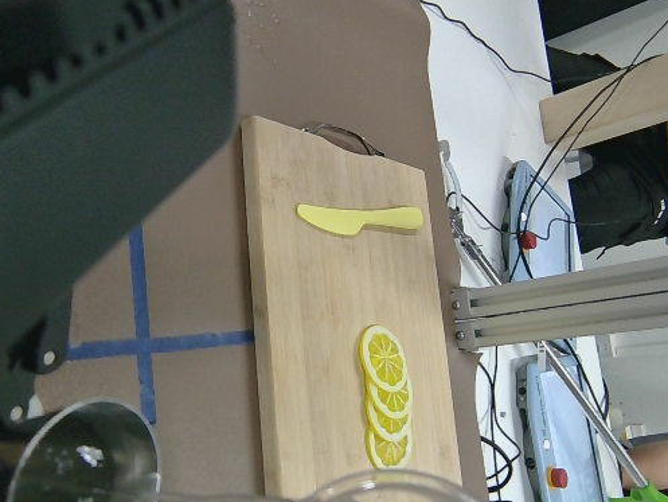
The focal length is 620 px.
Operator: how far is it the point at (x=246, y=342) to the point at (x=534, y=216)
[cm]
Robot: 75.3 cm.
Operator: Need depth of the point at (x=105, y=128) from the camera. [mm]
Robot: 82 mm.
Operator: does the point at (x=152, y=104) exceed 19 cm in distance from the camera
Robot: No.
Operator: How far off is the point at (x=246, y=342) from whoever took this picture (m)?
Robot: 0.456 m.
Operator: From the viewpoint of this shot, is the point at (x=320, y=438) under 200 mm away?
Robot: No.
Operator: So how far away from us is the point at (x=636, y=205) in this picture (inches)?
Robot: 56.3 in.
